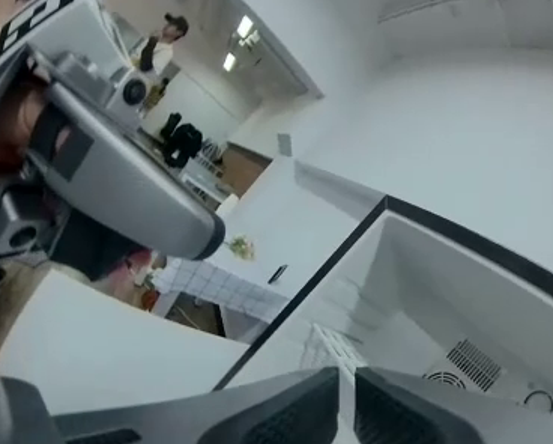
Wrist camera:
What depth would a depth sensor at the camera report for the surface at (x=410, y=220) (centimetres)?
25.4 cm

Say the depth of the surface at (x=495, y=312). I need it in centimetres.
18.1 cm

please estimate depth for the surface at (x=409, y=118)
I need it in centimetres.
134.4 cm

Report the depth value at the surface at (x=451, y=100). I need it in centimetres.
113.7 cm

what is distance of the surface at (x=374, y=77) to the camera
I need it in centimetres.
227.0 cm

